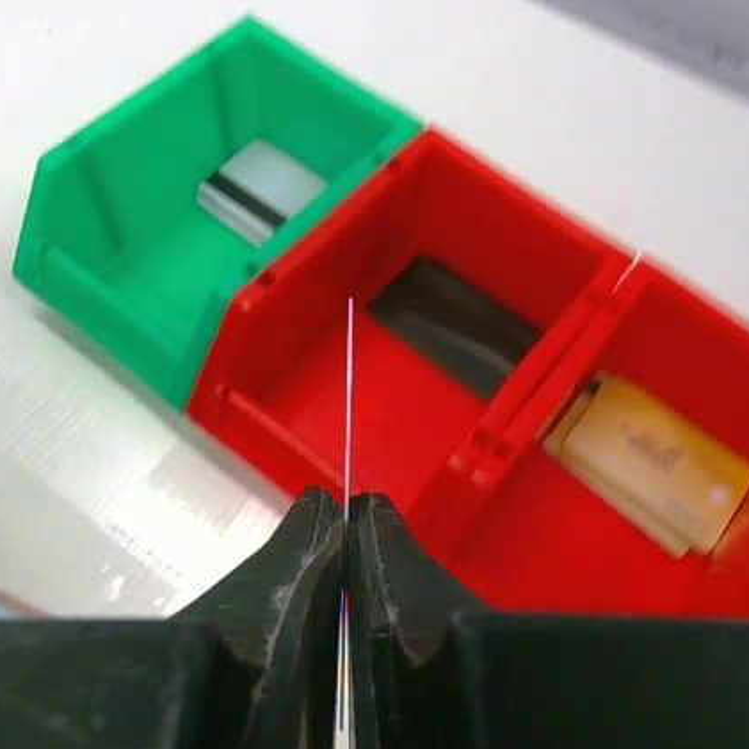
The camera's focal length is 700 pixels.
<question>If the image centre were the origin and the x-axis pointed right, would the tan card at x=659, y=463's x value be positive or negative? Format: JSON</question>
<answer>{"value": "positive"}</answer>
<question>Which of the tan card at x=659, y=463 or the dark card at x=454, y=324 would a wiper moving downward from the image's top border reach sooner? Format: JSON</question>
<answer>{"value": "the dark card"}</answer>
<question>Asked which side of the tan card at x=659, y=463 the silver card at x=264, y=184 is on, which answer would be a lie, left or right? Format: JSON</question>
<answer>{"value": "right"}</answer>
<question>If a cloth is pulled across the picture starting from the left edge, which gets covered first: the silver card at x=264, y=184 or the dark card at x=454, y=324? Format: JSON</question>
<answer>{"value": "the silver card"}</answer>
